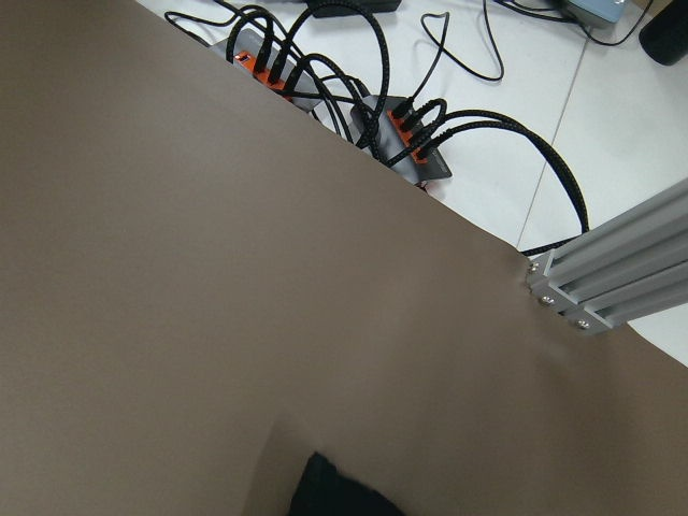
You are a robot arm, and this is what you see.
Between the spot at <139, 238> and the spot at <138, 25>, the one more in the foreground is the spot at <139, 238>.
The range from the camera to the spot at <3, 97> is 294 millimeters.
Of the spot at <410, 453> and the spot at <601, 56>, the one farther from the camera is the spot at <601, 56>.
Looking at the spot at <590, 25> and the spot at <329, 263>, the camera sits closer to the spot at <329, 263>.
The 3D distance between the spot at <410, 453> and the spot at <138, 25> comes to 335 millimeters.
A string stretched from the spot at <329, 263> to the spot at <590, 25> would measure 590 millimeters.
